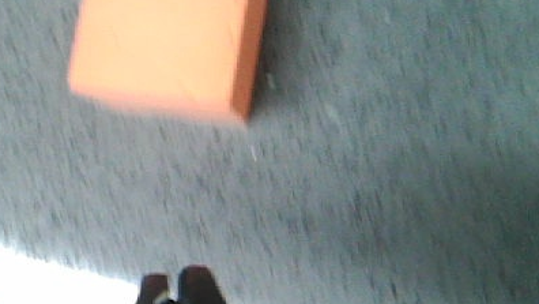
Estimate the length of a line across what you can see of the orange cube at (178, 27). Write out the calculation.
Real span ≈ 7.6 cm
Opposite edges: (78, 14), (261, 39)
Span in pixels = √((261 − 78)² + (39 − 14)²) = 185 px
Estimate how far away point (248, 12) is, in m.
0.25
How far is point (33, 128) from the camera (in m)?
0.31
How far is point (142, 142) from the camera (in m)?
0.30
